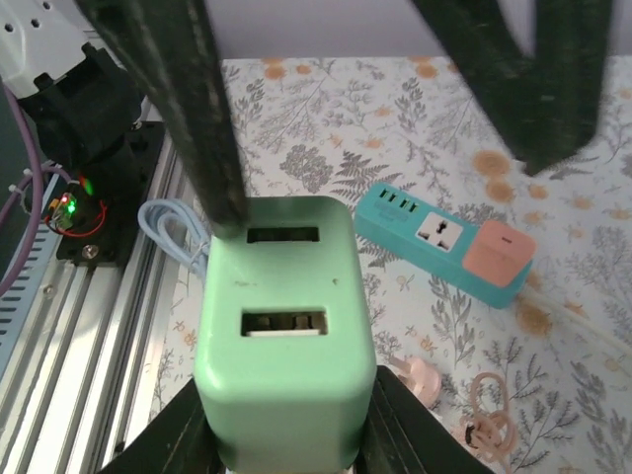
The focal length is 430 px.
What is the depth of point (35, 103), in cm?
33.1
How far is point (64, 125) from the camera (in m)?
0.34
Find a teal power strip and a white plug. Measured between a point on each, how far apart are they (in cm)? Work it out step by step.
Teal power strip: pixel (405, 224), depth: about 39.2 cm
White plug: pixel (439, 231), depth: about 38.7 cm
Difference in the image plane: about 3.1 cm
Depth difference = 39.2 - 38.7 = 0.5 cm
Total distance = sqrt(difference in the image plane^2 + depth difference^2) = sqrt(3.1^2 + 0.5^2) = 3.1 cm
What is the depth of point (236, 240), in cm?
7.2
